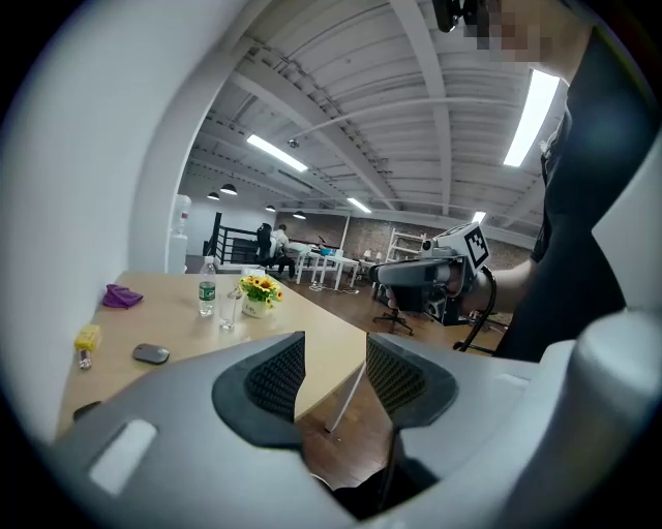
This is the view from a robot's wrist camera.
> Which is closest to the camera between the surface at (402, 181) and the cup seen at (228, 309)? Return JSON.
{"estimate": "cup seen at (228, 309)"}
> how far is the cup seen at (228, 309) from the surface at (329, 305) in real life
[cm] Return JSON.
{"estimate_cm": 247}
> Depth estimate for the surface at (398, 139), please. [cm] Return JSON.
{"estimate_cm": 199}
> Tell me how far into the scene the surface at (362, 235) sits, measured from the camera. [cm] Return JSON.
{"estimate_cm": 521}
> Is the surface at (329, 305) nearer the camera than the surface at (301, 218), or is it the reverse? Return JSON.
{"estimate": "surface at (329, 305)"}
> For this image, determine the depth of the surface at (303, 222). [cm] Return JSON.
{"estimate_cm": 549}
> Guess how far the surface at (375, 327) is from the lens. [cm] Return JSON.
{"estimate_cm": 233}
